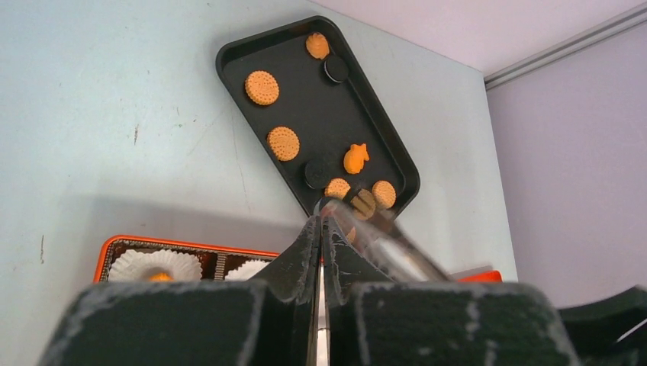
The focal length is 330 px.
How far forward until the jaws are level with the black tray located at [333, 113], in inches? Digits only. 13.5
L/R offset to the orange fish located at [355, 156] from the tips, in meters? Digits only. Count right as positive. 0.051
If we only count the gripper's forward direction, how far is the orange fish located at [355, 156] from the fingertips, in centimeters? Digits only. 28.1
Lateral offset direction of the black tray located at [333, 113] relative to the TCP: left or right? right
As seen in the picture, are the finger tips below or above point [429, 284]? above
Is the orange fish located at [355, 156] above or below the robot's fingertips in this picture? above
